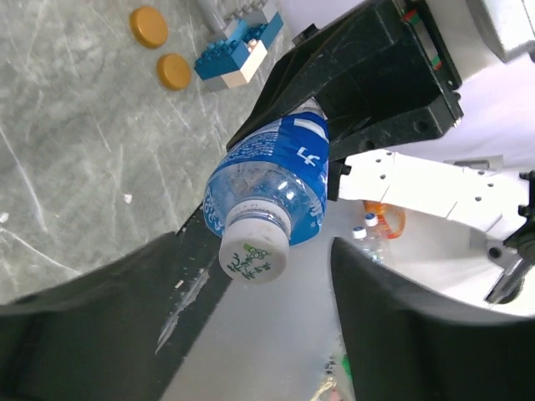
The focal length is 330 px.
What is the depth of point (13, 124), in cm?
25.9
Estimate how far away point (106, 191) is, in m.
0.321
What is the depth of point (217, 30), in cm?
41.1
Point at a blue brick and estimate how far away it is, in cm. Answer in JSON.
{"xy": [221, 58], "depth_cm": 37.9}
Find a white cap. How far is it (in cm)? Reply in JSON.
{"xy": [359, 231], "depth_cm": 76.4}
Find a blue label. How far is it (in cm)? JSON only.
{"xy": [292, 142], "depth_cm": 16.7}
